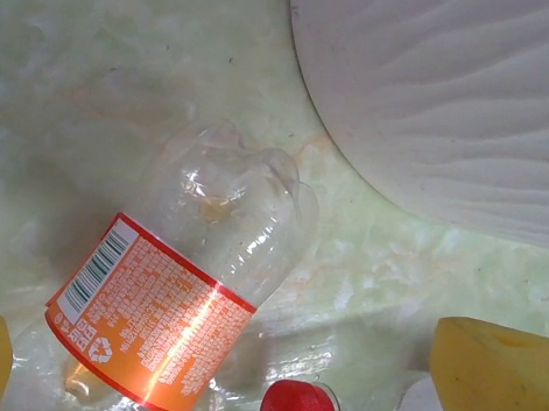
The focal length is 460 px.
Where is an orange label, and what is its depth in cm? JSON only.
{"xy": [140, 314], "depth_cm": 13.2}
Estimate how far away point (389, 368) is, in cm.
22.3
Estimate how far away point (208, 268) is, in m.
0.14
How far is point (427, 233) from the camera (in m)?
0.23
